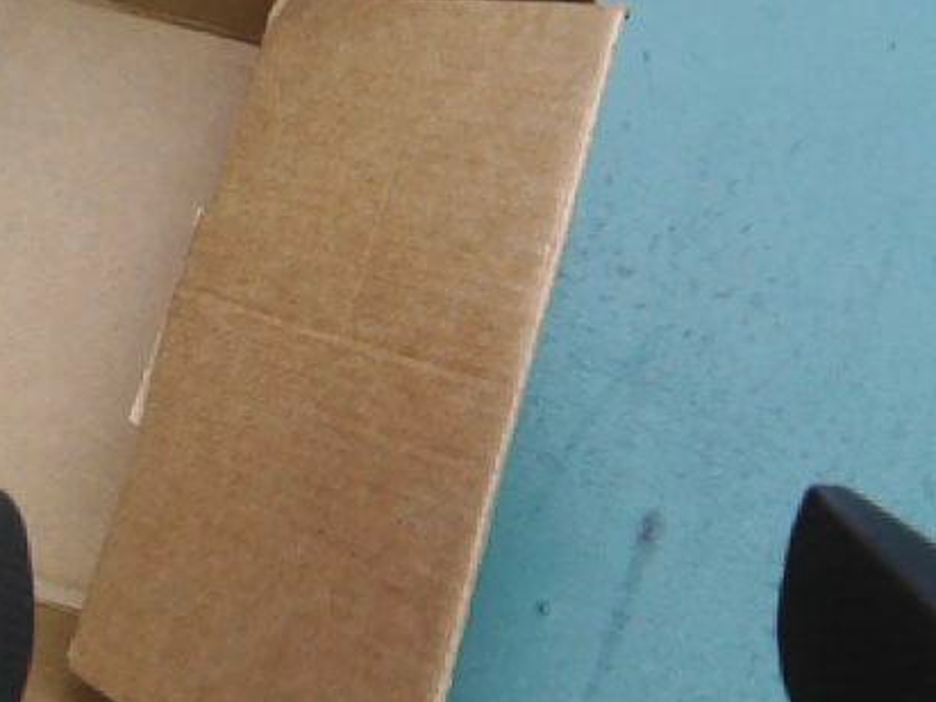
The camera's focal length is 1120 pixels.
Say whether the arm needs to shift left or right to align with the box seen at x=14, y=42.
Left
Tell me how much farther the gripper must advance to line up with the box seen at x=14, y=42. A rough figure will do.
25 centimeters
